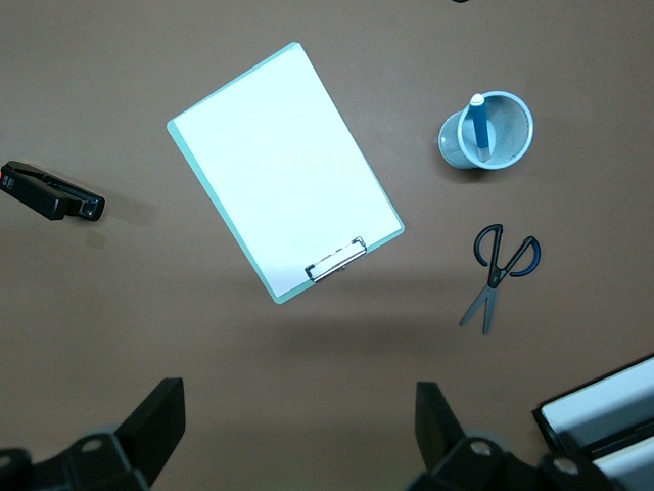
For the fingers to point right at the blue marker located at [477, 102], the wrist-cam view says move up.
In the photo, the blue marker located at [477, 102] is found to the right of the gripper.
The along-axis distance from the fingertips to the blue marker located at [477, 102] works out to 0.30 m.
